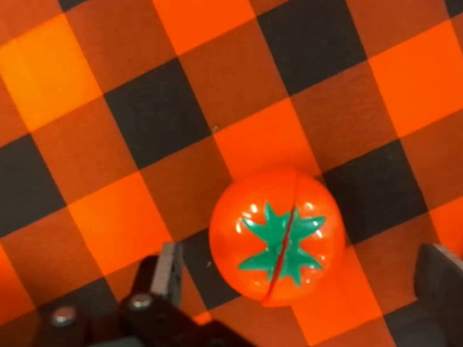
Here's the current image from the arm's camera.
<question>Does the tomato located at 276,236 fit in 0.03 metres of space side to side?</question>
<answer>nope</answer>
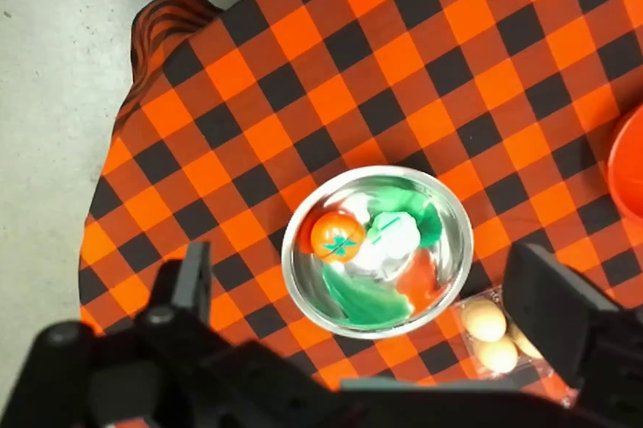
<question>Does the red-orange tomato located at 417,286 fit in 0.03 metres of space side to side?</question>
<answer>nope</answer>
